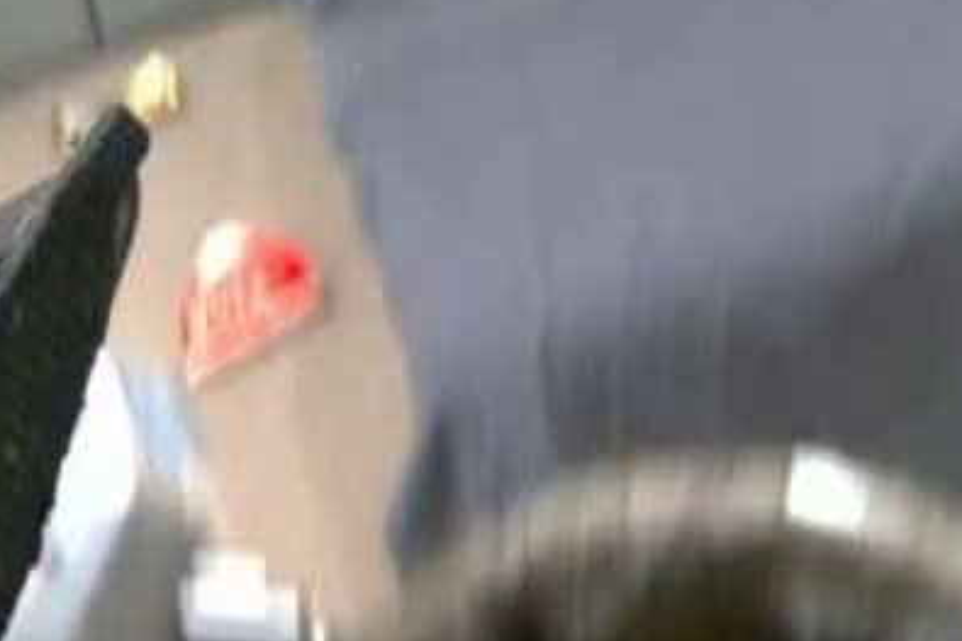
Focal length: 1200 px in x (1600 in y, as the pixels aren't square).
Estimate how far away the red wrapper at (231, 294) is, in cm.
131.9
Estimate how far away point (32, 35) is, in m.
1.820
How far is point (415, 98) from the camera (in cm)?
95.7
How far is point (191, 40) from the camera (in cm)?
189.9
